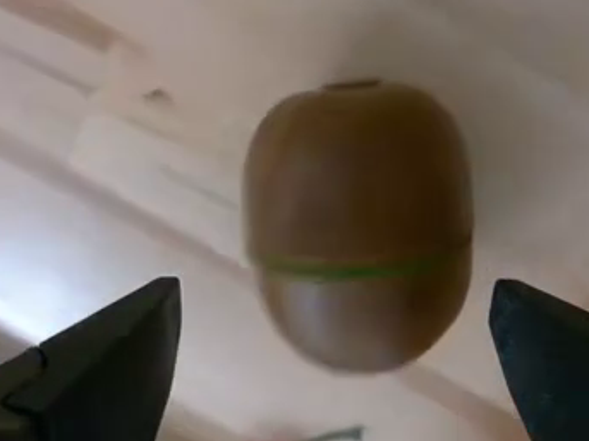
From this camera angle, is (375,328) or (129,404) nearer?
(129,404)

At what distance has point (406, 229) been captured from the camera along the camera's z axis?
10.5 centimetres

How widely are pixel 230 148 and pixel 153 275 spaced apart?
49 millimetres

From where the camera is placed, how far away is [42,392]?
0.200ft

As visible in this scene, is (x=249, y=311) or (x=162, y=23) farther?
(x=249, y=311)

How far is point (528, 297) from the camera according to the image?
0.097 m

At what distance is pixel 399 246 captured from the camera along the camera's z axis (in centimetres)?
10.6

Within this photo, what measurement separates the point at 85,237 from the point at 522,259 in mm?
125

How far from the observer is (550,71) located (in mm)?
127

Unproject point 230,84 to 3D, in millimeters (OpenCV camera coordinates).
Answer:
(-16, -34, 140)

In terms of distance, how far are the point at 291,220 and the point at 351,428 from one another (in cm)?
10.3

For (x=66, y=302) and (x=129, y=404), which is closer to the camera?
(x=129, y=404)

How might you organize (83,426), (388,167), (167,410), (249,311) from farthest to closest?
(167,410)
(249,311)
(388,167)
(83,426)

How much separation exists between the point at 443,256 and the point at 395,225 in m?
0.014

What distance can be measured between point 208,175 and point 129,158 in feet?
0.074

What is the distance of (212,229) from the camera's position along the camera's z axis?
0.523 feet

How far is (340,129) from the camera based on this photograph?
0.347 feet

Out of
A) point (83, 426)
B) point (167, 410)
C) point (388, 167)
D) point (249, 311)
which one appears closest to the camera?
point (83, 426)

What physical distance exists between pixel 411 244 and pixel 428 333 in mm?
23

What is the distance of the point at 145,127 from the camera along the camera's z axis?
5.86 inches

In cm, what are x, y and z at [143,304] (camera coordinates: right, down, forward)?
(-2.4, 1.3, 8.9)

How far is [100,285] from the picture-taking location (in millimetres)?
174

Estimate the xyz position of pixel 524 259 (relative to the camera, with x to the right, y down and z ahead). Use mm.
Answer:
(61, 11, 148)
